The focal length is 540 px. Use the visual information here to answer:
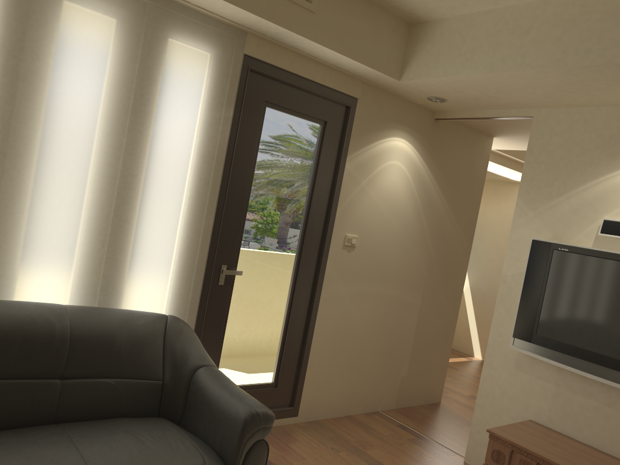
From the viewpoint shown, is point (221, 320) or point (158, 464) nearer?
point (158, 464)

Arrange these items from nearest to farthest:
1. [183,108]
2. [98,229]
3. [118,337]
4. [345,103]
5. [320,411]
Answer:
[118,337]
[98,229]
[183,108]
[345,103]
[320,411]

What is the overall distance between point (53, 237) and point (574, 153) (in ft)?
10.6

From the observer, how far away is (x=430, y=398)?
509 centimetres

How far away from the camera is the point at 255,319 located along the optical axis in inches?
147

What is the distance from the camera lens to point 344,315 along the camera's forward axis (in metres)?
4.20

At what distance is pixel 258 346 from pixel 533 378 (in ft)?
6.18

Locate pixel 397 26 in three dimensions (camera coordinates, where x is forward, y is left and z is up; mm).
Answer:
(3679, -599, 1413)

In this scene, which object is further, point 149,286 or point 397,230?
point 397,230

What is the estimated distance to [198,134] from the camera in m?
3.18

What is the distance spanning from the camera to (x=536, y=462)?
3.00 m

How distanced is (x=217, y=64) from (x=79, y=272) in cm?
143

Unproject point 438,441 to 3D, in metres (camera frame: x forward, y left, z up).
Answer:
(4.21, -1.01, -1.64)

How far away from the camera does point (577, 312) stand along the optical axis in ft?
10.9

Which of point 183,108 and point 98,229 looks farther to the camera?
point 183,108

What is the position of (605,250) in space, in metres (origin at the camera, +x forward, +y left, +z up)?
(3.25, -1.79, -0.11)

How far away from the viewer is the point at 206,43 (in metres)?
3.12

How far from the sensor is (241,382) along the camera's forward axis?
12.3 feet

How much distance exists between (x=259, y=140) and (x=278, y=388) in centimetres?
179

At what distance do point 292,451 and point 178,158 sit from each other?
2.04 meters

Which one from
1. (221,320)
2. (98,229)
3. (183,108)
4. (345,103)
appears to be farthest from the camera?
(345,103)

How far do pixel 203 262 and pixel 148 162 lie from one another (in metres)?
0.70

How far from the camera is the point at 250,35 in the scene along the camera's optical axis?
3.30 metres
